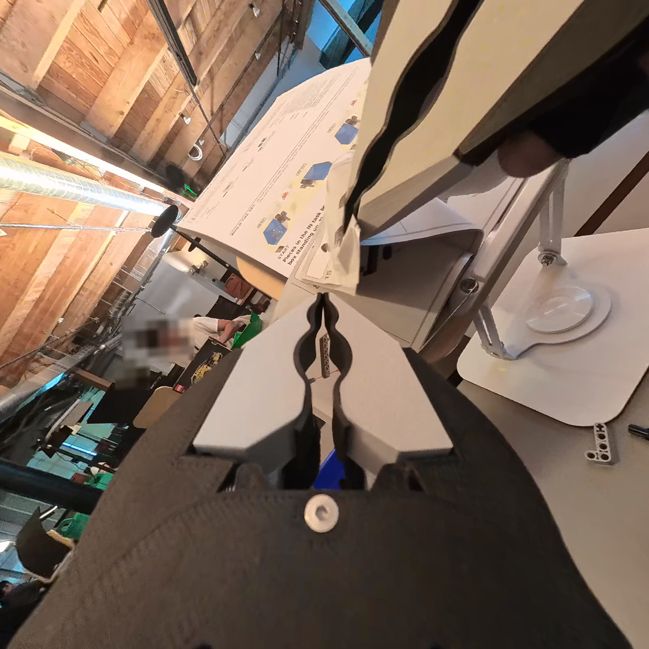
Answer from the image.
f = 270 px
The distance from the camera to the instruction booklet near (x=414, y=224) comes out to 6.7 in.
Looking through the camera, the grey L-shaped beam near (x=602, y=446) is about 8.7 in away.
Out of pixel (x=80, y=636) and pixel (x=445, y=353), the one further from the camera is pixel (x=445, y=353).
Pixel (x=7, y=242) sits 134.5 in from the camera.
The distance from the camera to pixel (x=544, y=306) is 12.5 in.
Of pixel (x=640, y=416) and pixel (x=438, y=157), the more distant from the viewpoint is pixel (x=640, y=416).
